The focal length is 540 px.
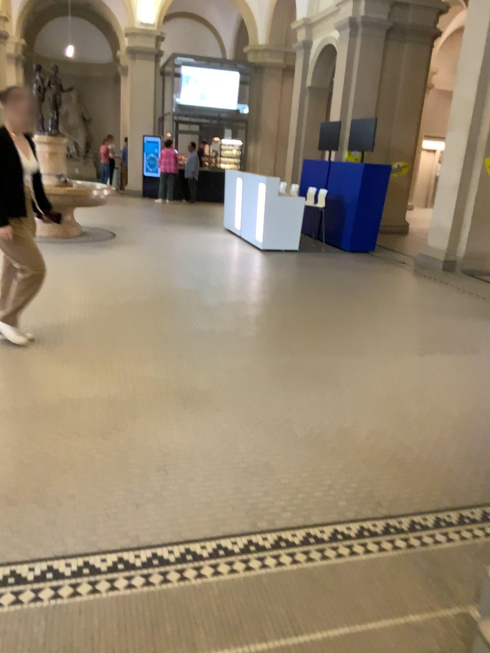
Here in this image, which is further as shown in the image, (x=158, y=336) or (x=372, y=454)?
(x=158, y=336)

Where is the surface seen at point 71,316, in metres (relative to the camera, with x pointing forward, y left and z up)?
(4.57, 1.47, 0.07)

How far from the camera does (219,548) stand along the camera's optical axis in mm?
2072

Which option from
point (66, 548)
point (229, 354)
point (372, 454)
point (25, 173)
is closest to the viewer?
point (66, 548)

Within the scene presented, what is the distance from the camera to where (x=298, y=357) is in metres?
4.14

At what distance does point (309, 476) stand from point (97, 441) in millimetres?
1076

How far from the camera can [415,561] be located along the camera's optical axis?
2090mm

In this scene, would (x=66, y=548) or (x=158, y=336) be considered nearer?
(x=66, y=548)

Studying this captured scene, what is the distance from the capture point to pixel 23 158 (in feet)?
11.8

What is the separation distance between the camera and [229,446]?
2.81 metres

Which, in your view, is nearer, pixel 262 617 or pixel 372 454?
pixel 262 617

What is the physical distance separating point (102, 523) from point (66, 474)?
0.40 metres

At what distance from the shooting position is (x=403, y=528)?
7.46ft

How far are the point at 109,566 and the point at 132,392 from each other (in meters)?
1.46

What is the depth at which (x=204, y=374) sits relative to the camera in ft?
12.1

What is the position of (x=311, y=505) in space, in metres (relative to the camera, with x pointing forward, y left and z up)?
(2.38, -0.29, -0.79)

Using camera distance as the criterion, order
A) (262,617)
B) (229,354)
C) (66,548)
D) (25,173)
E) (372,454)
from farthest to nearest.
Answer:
1. (229,354)
2. (25,173)
3. (372,454)
4. (66,548)
5. (262,617)

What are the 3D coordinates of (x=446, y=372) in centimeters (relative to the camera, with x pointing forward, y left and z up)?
(408, -151, -36)

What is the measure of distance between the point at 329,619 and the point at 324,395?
1.83 meters

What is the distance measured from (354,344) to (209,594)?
295 cm

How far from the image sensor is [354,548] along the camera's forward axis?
7.00 ft

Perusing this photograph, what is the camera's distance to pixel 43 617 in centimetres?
171

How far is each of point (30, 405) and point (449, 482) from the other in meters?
2.27
